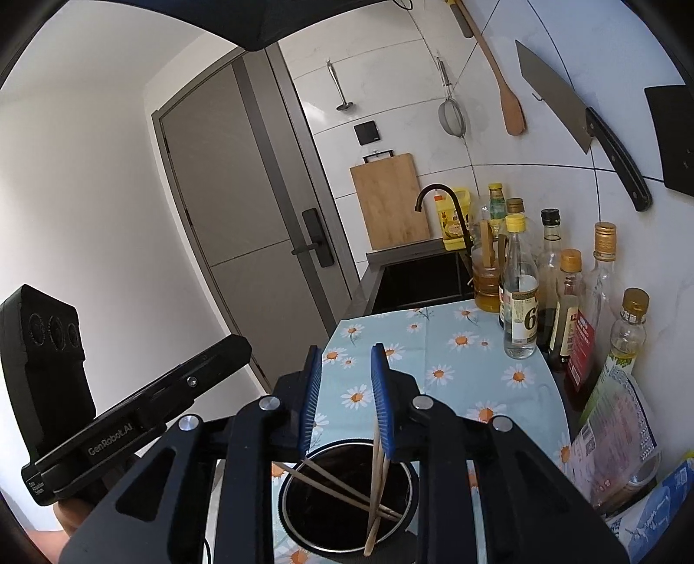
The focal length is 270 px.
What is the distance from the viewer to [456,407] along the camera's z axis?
14.11 inches

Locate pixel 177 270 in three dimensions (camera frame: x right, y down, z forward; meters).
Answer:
(-0.973, -0.101, 1.332)

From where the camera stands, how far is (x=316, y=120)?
960 mm

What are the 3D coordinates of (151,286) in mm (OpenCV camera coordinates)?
(-1029, -4, 1149)

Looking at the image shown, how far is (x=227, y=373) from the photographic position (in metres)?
0.127

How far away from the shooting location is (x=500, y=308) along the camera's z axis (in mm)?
479

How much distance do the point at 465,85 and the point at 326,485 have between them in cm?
92.4

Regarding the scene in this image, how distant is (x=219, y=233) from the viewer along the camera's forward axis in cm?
133.0

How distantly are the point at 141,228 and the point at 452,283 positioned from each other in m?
1.575

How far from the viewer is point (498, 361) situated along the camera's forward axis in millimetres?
408

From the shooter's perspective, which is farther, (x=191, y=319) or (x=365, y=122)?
(x=191, y=319)

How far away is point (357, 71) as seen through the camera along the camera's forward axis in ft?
2.699

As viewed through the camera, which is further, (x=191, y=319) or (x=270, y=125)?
(x=191, y=319)

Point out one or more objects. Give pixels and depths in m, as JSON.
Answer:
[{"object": "cloth", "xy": [456, 346], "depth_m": 0.493}]

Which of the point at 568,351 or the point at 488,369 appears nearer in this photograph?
the point at 568,351

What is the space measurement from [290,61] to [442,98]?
67.9cm

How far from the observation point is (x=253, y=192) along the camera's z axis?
118.7cm

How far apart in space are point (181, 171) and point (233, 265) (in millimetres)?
649
